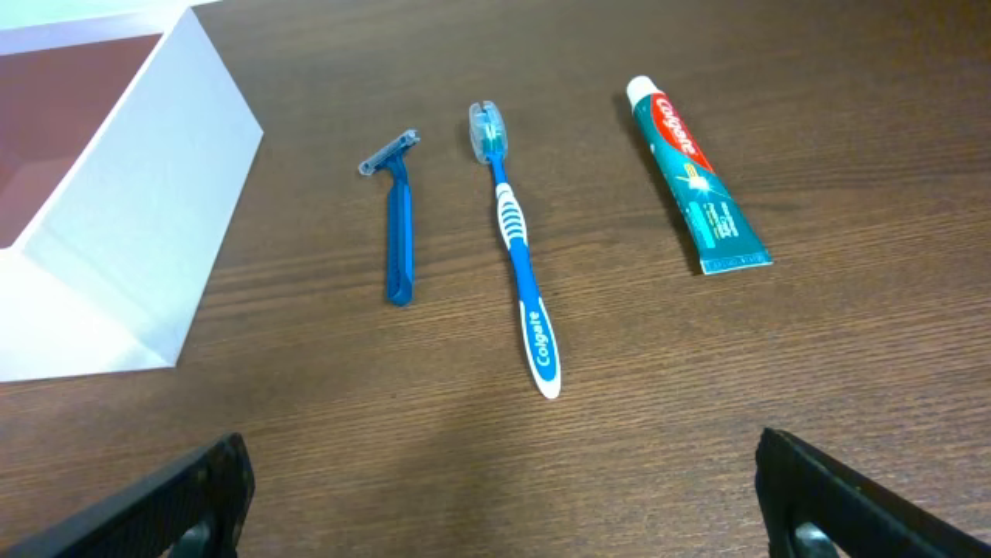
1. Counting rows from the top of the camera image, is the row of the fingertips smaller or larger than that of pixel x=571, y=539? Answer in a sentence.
The row number is smaller for the fingertips.
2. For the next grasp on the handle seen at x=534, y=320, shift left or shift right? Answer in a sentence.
In this image, the handle seen at x=534, y=320 sits on the gripper's right.
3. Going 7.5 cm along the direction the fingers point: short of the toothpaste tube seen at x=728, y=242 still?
yes
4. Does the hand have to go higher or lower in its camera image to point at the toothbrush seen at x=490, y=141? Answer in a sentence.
As shown by the wrist cam, the gripper reaches the toothbrush seen at x=490, y=141 in aim by moving up.
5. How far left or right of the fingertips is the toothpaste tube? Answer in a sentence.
With respect to the gripper tips, the lateral displacement of the toothpaste tube is 11.5 cm right.
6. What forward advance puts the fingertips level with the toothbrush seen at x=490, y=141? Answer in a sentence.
Depth-wise, along the approach, the toothbrush seen at x=490, y=141 lies in front of the fingers by 23.9 cm.
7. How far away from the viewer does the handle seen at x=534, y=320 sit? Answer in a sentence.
Measured from the camera, the handle seen at x=534, y=320 is 23.5 cm away.
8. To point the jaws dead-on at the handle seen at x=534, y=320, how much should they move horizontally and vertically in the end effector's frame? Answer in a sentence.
The sideways and vertical offset from the gripper's axis to the handle seen at x=534, y=320 is 2.0 cm right and 4.4 cm down.
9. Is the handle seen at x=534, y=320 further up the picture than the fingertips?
Yes.
